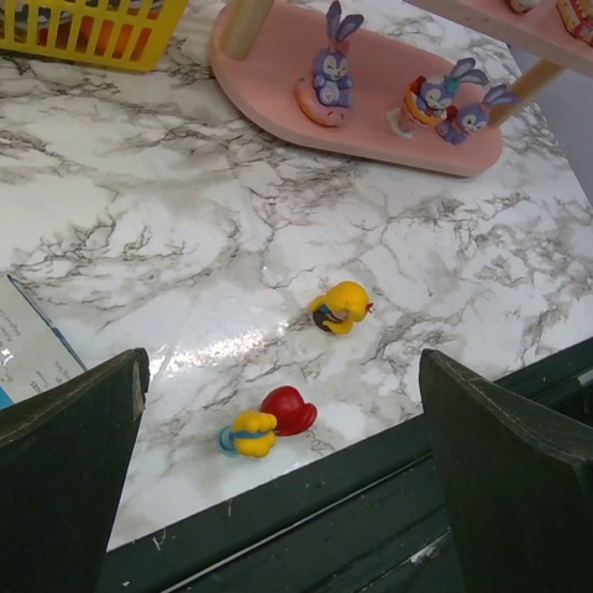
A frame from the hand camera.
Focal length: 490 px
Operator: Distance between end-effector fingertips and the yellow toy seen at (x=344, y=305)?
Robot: 245 mm.
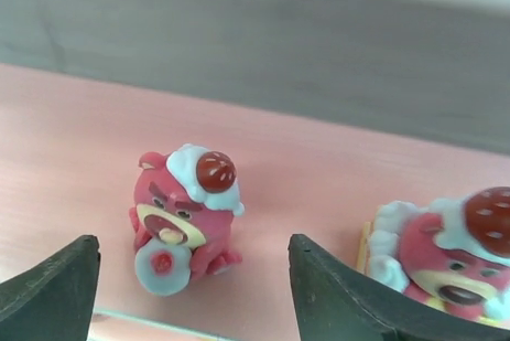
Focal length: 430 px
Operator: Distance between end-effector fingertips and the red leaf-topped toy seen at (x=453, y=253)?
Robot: 83 mm.
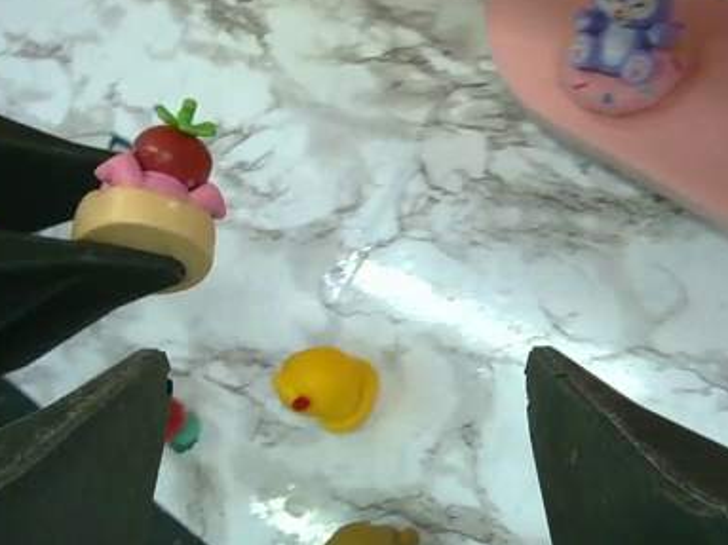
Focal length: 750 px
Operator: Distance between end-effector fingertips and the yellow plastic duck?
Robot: 212 mm.
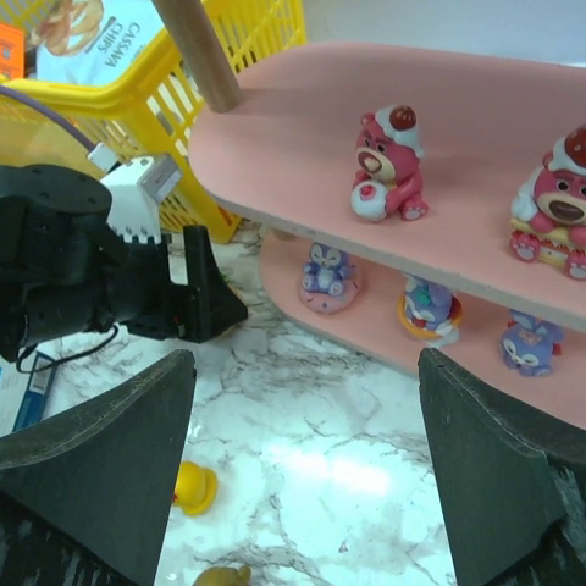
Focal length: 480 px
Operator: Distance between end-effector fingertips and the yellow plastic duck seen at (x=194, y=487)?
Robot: 291 mm.
